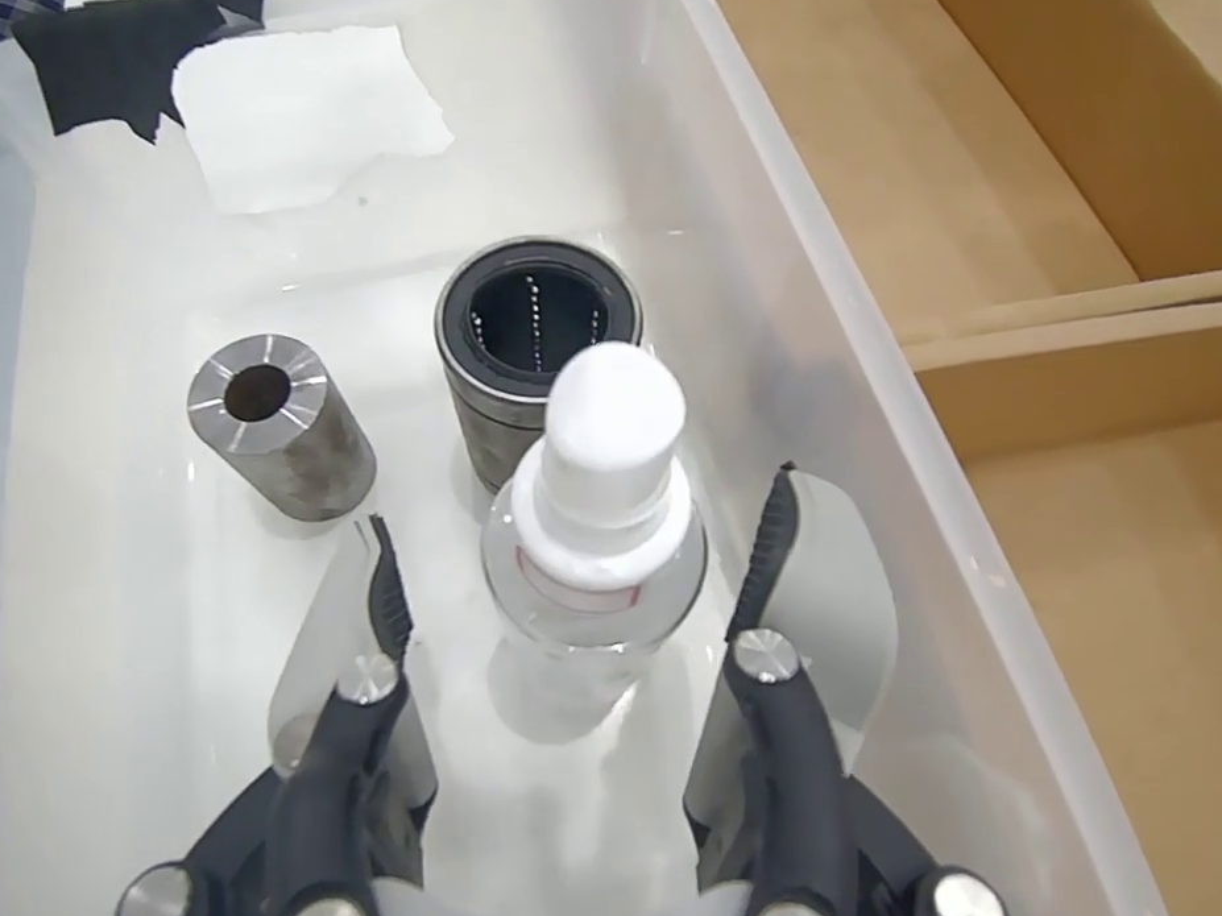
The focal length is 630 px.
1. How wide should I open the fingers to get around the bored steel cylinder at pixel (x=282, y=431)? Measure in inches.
1.4 in.
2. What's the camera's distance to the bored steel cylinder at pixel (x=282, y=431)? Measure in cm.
16.6 cm.
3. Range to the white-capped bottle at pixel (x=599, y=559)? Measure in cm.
9.0 cm.
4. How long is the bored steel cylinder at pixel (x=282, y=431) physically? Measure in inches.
2.3 in.
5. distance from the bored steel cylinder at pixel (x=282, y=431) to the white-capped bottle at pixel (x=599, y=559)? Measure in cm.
11.5 cm.
